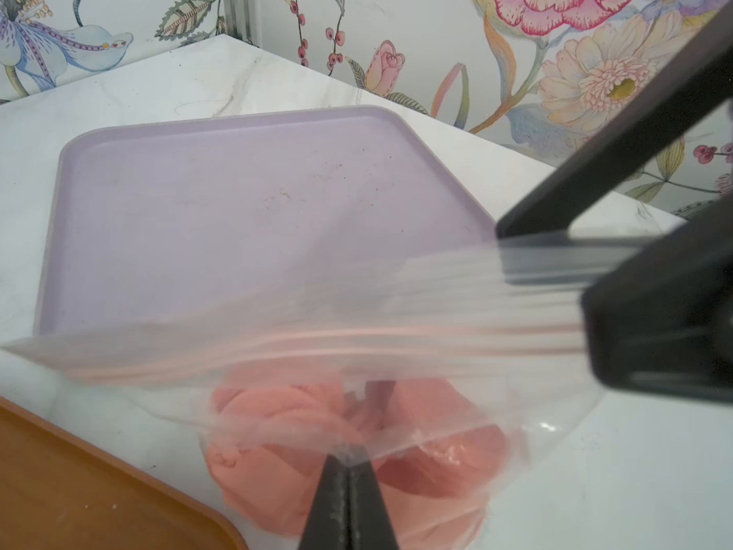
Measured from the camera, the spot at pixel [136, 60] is 44.0 centimetres away.
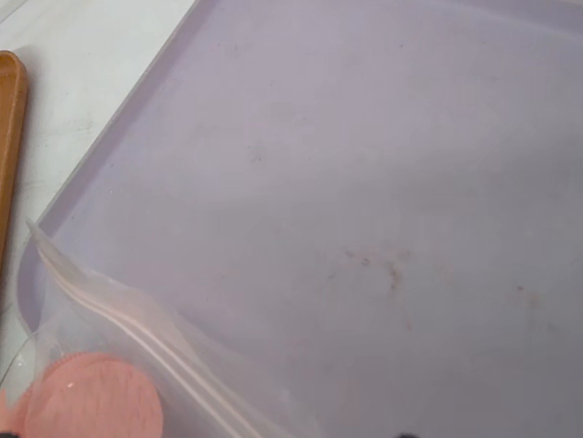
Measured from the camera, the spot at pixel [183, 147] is 23.4 centimetres away.
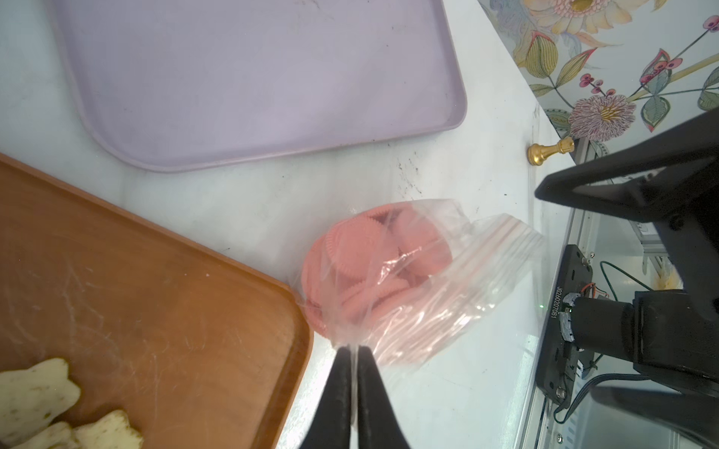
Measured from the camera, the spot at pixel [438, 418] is 23.5 centimetres away.
